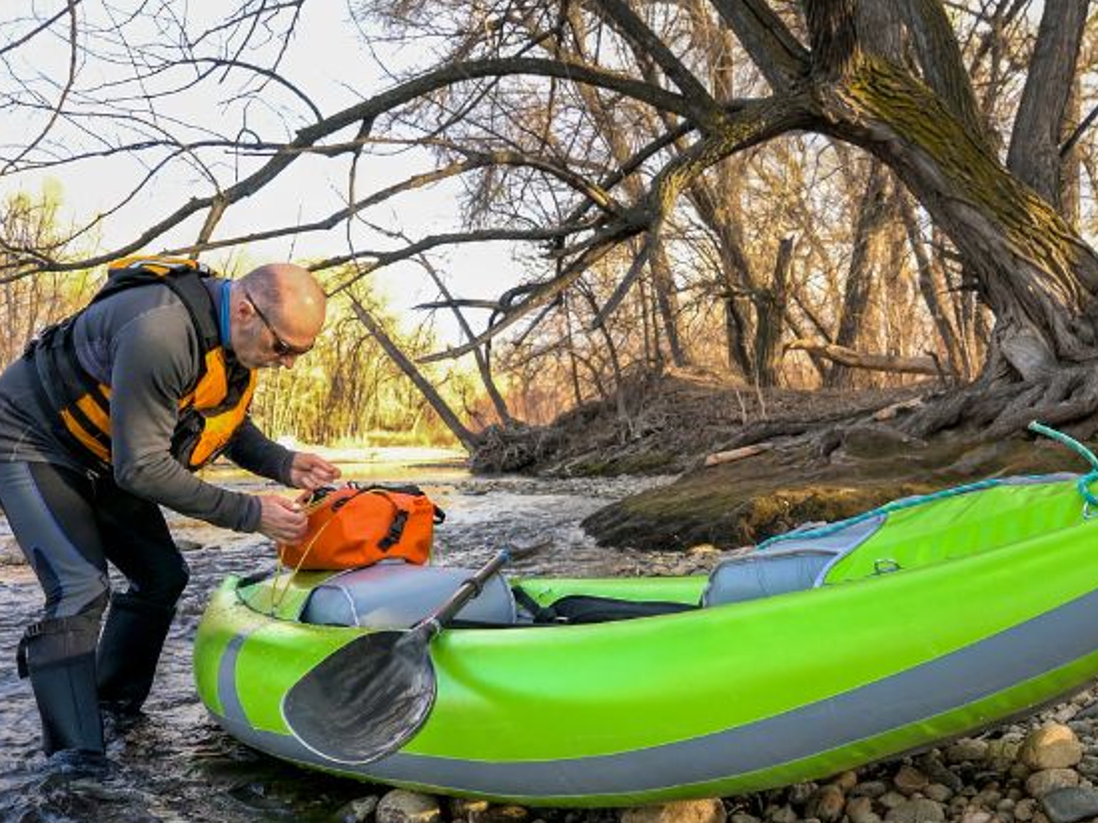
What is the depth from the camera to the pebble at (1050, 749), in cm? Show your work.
Opposite edges: (1020, 748), (1082, 748)
Physical size parallel to the image plane ≈ 15.2 cm
Size in the image = 1082 − 1020 = 62 px
Focal length ≈ 1010 px
Distance = focal length × physical size / size in the image = 1010 × 15.2 / 62 = 247.6 cm
